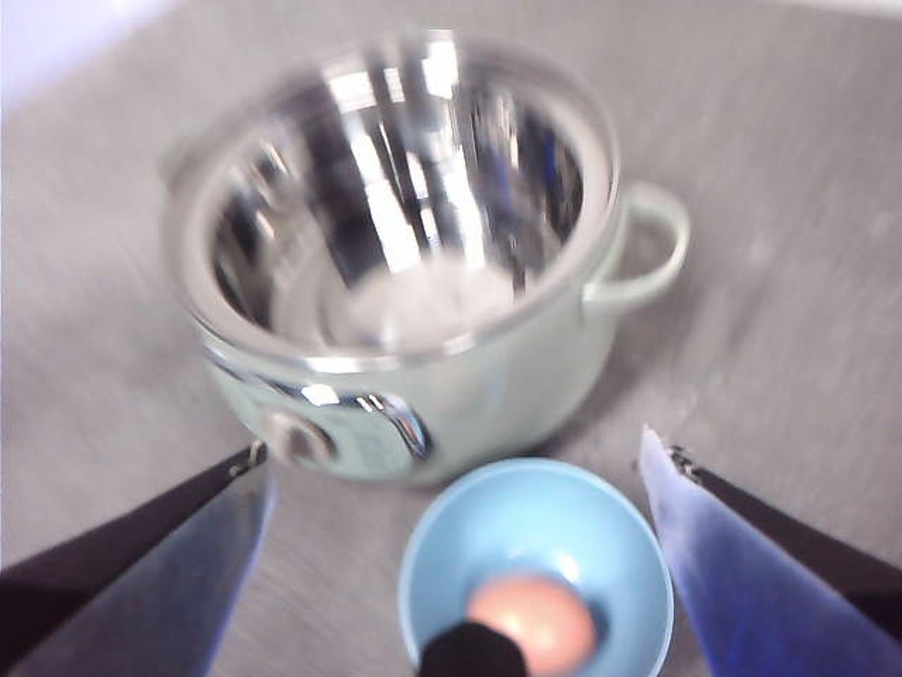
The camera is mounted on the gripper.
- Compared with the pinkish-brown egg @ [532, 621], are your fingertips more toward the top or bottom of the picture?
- The fingertips are nearer the top of the picture than the pinkish-brown egg @ [532, 621].
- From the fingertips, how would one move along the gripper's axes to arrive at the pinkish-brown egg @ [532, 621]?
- 3.2 cm to the right, 15.6 cm down and 11.1 cm forward, gripper frame.
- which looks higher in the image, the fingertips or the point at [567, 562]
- The fingertips are higher in the image.
